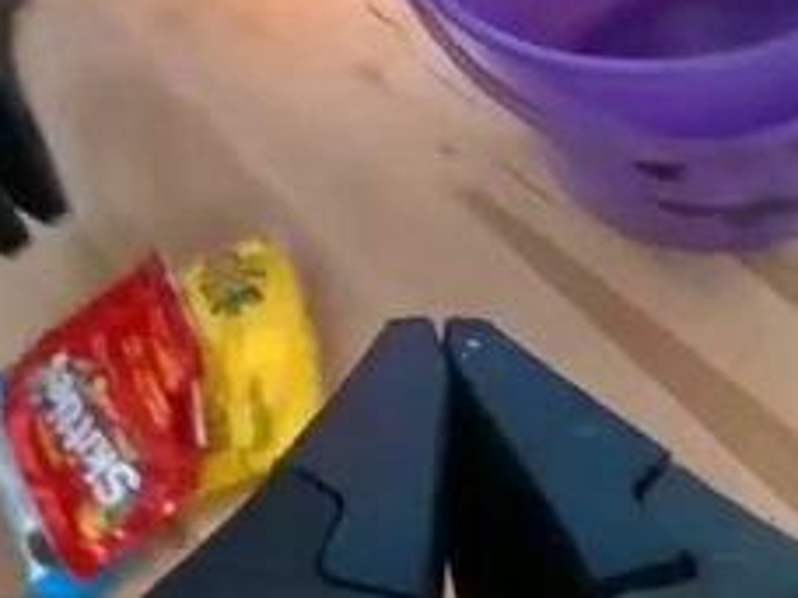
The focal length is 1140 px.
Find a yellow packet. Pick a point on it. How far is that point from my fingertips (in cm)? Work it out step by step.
Where the fingertips would meet: at (455, 365), depth: about 10.9 cm
Yellow packet: at (239, 281), depth: about 36.8 cm
Ahead = object depth - fingertip depth = 36.8 - 10.9 = 25.9 cm
Right of the fingertips: about -4.5 cm
Down from the fingertips: about 1.7 cm
Distance = sqrt(ahead^2 + right^2 + down^2) = sqrt(25.9^2 + (-4.5)^2 + 1.7^2) = 26.3 cm
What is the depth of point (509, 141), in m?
0.39
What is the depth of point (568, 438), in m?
0.08
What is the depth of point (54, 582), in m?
0.35
